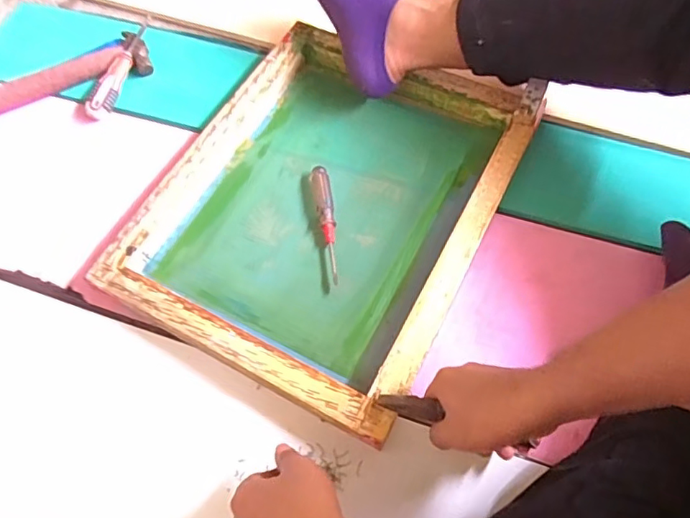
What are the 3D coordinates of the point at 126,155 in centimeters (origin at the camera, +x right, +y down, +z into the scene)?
(-29.2, -13.9, 73.4)

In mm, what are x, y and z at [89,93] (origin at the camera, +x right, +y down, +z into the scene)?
(-346, -223, 743)

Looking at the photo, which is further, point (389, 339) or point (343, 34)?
point (343, 34)

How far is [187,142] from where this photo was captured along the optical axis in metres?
0.733

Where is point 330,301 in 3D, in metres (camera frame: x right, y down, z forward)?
(-0.017, 0.048, 0.619)

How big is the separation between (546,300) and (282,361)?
0.297 meters

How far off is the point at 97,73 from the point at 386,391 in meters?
0.599

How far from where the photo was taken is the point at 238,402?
0.577 meters

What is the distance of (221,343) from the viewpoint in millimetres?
568

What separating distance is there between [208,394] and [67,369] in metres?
0.165

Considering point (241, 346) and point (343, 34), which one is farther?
point (343, 34)

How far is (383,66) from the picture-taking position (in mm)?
686

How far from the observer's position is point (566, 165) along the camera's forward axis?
0.692m

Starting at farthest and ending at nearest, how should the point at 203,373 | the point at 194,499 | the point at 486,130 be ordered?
the point at 486,130 → the point at 203,373 → the point at 194,499

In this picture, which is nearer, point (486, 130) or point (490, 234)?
point (490, 234)

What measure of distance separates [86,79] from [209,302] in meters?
0.397

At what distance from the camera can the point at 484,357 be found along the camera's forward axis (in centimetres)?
59.4

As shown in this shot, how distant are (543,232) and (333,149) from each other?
11.12 inches

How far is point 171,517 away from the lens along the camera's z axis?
0.527 metres

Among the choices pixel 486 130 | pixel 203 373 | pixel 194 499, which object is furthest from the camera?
pixel 486 130

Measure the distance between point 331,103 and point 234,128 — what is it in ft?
0.462

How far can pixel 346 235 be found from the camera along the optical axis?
657 mm

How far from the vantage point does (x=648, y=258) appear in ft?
2.011
